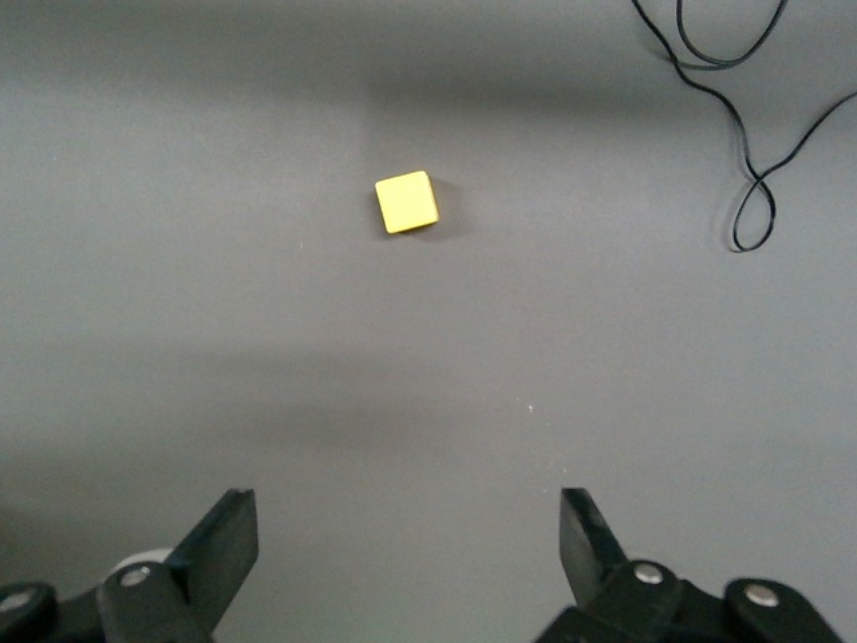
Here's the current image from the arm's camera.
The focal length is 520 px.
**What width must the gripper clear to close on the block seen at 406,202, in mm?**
56 mm.

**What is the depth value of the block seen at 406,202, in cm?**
50.0 cm.

